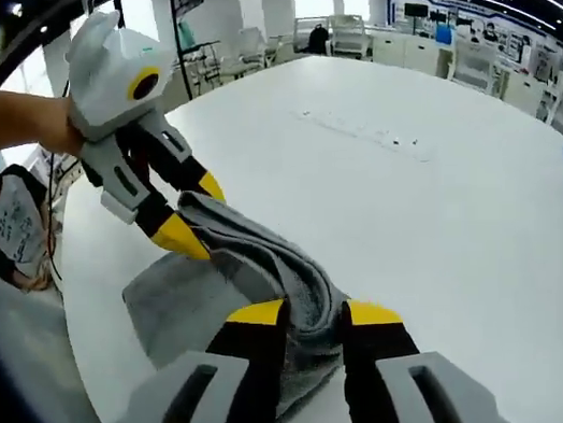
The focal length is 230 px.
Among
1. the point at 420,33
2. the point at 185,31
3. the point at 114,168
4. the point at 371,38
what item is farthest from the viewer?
the point at 420,33

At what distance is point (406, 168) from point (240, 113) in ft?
1.334

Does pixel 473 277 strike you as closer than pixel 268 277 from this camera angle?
No

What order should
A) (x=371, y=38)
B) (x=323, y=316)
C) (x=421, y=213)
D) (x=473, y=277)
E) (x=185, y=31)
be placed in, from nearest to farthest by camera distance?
(x=323, y=316) < (x=473, y=277) < (x=421, y=213) < (x=185, y=31) < (x=371, y=38)

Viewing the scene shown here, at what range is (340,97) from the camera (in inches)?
19.37

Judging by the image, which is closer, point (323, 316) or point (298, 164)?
point (323, 316)

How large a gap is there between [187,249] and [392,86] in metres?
0.655

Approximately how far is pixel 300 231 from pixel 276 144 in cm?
19.2

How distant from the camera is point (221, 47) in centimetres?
371.4

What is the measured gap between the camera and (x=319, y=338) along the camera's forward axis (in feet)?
0.337

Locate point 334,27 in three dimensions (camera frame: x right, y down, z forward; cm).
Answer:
(62.8, -242.8, 221.0)

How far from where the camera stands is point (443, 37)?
1.825m

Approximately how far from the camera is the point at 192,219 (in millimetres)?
183

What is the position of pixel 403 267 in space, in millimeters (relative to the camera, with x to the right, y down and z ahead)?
(117, 56, 194)

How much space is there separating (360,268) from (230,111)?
502 mm

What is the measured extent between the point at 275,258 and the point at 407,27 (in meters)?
6.571

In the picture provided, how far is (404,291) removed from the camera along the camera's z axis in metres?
0.178

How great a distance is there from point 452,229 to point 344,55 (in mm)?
2994

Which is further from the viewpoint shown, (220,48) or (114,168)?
(220,48)

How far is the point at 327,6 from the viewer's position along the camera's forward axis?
3.933 m

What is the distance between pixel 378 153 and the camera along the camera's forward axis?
31.9 centimetres

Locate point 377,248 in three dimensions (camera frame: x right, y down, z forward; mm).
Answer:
(97, 38, 215)

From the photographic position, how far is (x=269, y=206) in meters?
0.285
